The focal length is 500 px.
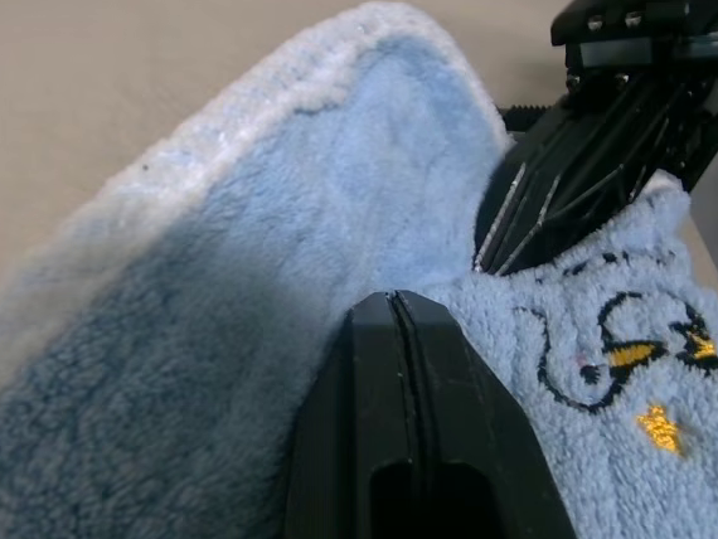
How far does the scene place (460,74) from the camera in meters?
0.115

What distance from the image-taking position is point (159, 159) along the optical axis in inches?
2.84

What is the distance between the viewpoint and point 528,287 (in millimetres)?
118

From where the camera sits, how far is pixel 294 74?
84 millimetres

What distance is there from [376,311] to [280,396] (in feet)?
0.068

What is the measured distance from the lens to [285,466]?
0.072m

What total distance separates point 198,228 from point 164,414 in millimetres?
25

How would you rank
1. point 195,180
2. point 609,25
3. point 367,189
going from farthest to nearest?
point 609,25, point 367,189, point 195,180

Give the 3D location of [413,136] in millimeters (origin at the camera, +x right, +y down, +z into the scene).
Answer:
(12, -29, 109)

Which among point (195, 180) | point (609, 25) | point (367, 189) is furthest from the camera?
point (609, 25)

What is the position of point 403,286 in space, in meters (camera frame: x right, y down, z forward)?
(0.009, 0.004, 0.104)

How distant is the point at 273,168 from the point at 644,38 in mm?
118

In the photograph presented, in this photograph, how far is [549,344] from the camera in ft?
0.340

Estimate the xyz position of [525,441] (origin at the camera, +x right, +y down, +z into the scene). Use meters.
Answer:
(0.021, 0.022, 0.063)

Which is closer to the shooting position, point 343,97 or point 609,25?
point 343,97

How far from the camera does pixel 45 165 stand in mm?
156

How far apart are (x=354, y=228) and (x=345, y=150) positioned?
0.048ft

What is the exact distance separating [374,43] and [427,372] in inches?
2.59

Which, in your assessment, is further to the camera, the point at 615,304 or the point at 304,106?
the point at 615,304

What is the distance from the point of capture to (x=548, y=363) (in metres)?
0.099

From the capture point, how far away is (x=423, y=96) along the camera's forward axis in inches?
4.34

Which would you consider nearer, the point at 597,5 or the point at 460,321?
the point at 460,321
